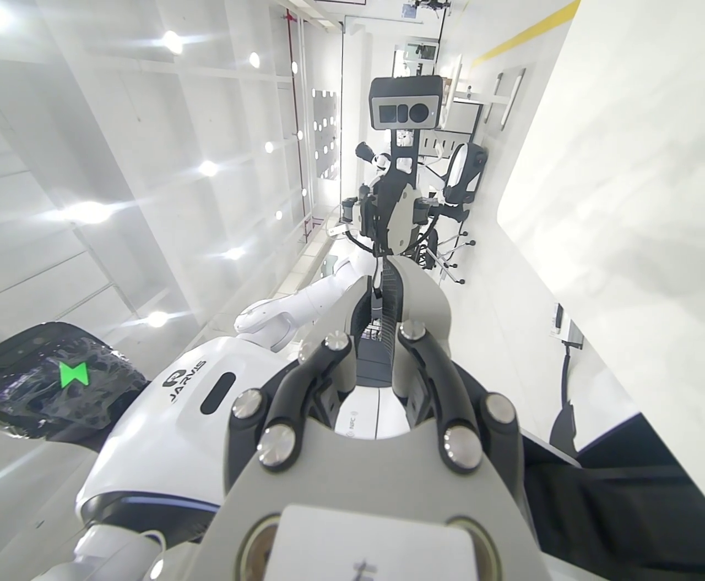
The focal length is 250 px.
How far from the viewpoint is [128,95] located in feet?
11.79

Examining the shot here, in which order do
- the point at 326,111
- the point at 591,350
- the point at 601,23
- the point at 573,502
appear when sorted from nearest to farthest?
the point at 601,23 < the point at 573,502 < the point at 591,350 < the point at 326,111

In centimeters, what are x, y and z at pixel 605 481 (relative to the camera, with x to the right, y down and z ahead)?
(49.9, 45.1, 52.6)

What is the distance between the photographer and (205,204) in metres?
4.81

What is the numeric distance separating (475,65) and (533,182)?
434.9 cm

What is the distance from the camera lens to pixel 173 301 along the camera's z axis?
180.81 inches

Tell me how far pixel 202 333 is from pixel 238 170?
3.60 meters

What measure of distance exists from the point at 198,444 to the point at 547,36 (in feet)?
9.69

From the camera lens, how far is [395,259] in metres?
0.12

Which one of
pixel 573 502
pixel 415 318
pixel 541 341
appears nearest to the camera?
pixel 415 318

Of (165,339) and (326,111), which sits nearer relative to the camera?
(165,339)

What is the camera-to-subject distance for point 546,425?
1.27m

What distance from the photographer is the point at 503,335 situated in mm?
1816

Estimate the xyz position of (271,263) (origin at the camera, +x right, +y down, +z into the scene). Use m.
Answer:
(-2.744, -0.229, 6.594)

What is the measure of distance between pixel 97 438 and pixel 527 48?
3.35 metres

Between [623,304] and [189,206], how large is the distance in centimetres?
578.1

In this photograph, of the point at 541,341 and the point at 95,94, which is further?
the point at 95,94

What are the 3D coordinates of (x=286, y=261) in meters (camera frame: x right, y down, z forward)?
(-2.531, -0.309, 7.088)

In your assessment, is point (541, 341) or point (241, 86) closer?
point (541, 341)

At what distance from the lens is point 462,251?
303.5cm

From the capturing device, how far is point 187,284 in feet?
15.53

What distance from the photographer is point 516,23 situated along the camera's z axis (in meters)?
2.41

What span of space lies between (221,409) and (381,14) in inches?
315.49
